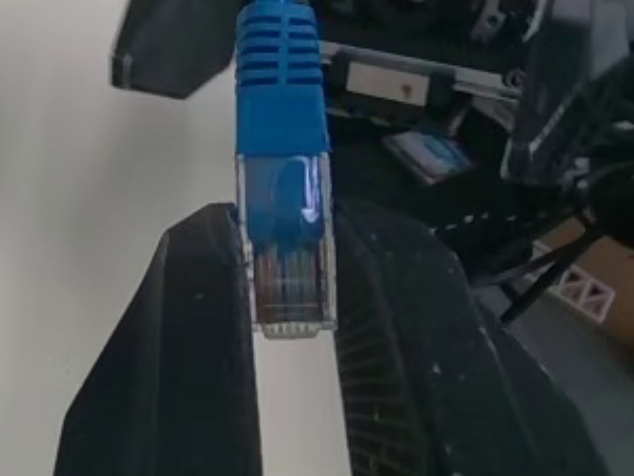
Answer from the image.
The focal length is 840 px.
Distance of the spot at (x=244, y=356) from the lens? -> roughly 7.2 centimetres
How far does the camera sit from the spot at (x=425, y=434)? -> roughly 6.5 centimetres
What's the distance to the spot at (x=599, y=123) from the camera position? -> roughly 15.6 centimetres
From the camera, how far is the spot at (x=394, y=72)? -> roughly 19.5 centimetres
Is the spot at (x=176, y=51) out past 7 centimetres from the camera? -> yep
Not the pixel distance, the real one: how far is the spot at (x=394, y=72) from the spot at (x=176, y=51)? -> roughly 5.7 centimetres
